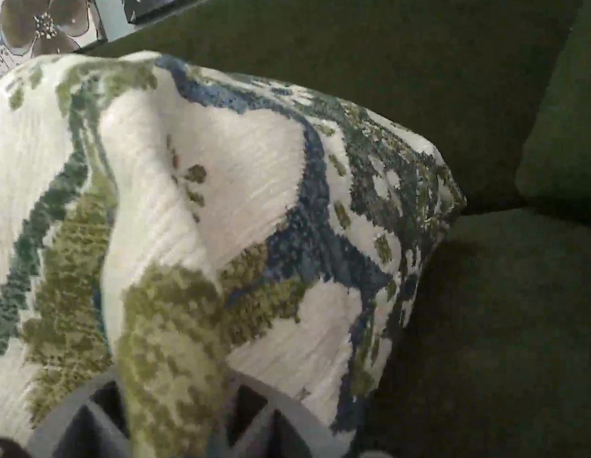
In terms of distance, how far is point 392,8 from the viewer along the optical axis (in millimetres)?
647

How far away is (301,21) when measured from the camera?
682mm

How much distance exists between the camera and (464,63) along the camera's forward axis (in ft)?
2.018

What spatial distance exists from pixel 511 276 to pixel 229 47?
0.536 metres

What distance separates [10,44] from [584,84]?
1.373m

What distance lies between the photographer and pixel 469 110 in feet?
2.000

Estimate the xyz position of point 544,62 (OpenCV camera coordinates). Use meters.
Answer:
(0.319, -0.209, 0.593)

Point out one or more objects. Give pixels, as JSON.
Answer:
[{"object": "cushion", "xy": [114, 237]}]

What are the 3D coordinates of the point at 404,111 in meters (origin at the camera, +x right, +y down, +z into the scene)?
(0.145, -0.154, 0.626)

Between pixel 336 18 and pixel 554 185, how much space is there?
38.7 centimetres

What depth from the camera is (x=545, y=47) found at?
0.595m

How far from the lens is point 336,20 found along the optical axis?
0.666 metres

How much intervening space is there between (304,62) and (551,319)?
1.635ft

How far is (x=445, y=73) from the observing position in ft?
2.031

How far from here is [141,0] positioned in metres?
1.065
